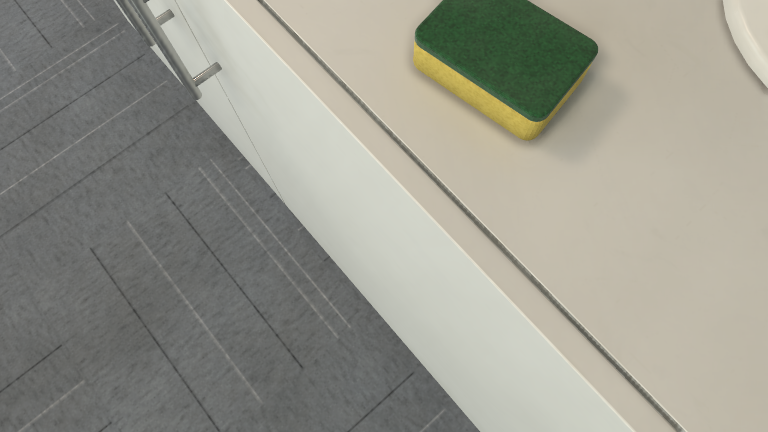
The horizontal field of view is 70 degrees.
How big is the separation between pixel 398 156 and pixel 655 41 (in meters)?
0.188

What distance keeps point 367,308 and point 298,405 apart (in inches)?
8.95

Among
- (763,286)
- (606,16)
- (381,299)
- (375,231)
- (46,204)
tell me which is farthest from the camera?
(46,204)

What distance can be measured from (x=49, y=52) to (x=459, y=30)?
1.349 meters

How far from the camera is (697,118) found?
0.339 metres

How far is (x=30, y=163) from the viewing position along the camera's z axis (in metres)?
1.226

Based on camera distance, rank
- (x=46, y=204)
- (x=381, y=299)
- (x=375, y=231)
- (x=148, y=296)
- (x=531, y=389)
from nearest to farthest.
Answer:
(x=531, y=389)
(x=375, y=231)
(x=381, y=299)
(x=148, y=296)
(x=46, y=204)

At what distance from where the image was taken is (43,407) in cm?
105.3

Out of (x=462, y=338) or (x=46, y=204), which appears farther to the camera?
(x=46, y=204)

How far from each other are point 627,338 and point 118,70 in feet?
4.376

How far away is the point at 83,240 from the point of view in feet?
3.818

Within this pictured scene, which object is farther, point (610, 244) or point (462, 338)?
point (462, 338)

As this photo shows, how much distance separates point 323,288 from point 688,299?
2.870ft

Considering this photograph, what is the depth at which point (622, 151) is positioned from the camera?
1.091ft

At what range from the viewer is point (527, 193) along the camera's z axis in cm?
32.5

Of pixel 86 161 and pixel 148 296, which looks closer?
pixel 148 296

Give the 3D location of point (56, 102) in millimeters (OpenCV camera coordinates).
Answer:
(-769, -266, 1278)

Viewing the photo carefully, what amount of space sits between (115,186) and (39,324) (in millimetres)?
320

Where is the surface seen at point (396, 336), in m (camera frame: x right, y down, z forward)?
(0.025, 0.240, 1.085)

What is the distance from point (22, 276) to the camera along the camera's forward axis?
114.0cm

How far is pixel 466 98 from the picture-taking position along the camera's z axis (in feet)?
1.114

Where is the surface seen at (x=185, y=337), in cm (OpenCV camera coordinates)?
(-39.8, 24.4, 109.2)

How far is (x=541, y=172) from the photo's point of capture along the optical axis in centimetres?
32.9
